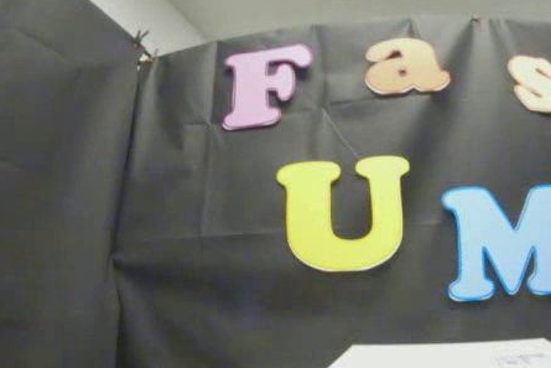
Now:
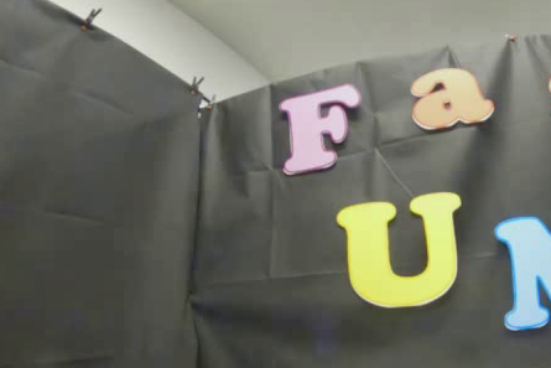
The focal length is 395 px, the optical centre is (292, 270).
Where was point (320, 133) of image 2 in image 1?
[265, 90]
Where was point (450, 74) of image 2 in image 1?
[408, 44]
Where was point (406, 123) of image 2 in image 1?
[358, 86]
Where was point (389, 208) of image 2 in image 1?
[333, 168]
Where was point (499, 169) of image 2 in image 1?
[450, 139]
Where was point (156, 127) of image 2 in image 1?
[93, 74]
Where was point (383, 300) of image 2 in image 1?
[322, 263]
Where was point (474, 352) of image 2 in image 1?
[416, 323]
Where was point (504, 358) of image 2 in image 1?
[447, 330]
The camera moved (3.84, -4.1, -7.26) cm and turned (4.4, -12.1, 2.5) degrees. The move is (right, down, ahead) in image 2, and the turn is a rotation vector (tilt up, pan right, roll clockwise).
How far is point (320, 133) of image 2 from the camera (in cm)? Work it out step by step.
Match in image 1: (265, 90)
Lens distortion: too large to triangulate
Depth by eye: about 124.6 cm
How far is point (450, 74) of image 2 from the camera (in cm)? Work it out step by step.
Match in image 1: (408, 44)
Lens distortion: too large to triangulate
Depth by eye: about 106.9 cm
